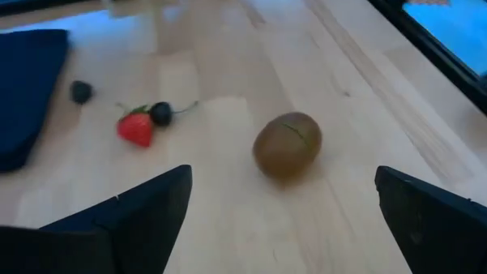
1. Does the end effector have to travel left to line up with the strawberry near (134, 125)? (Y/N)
Y
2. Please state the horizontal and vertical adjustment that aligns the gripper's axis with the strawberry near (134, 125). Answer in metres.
0.137 left / 0.026 down
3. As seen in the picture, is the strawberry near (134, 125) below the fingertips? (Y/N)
N
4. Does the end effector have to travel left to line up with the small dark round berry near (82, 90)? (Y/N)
Y
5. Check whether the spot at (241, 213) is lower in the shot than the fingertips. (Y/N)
Y
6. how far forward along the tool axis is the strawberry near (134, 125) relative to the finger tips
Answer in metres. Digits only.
0.149
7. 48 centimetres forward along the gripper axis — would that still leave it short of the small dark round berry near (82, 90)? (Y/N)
N
